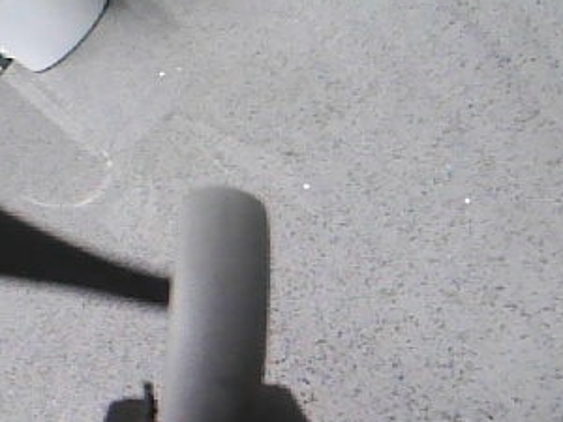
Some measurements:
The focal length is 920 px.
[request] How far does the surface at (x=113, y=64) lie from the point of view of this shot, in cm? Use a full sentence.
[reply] From the viewpoint of this photo, the surface at (x=113, y=64) is 96.8 cm away.
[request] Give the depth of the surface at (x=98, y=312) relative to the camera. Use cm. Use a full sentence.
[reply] From where the picture was taken, the surface at (x=98, y=312) is about 68.0 cm away.
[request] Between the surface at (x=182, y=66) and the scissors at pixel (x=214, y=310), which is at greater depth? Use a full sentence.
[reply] Comparing the scissors at pixel (x=214, y=310) and the surface at (x=182, y=66), the more distant object is the surface at (x=182, y=66).
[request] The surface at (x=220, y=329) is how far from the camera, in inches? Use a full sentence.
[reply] Looking through the camera, the surface at (x=220, y=329) is about 3.7 in away.
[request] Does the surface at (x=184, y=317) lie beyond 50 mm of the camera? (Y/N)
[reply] Y
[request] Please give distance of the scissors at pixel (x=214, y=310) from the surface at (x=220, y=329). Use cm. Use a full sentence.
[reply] Going straight from the scissors at pixel (x=214, y=310) to the surface at (x=220, y=329) covers 0.2 cm.
